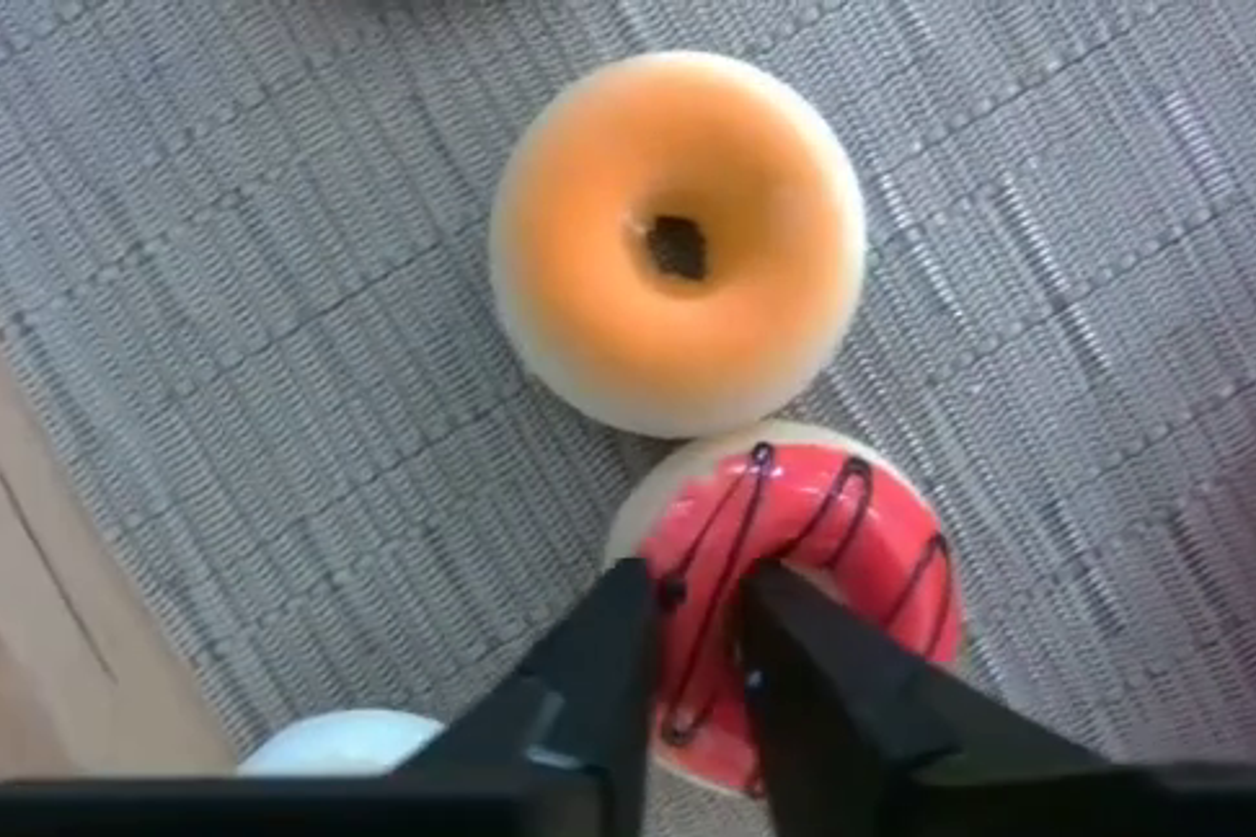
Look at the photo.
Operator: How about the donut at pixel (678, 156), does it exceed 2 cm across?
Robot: Yes
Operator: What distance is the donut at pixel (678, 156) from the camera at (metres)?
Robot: Approx. 0.094 m
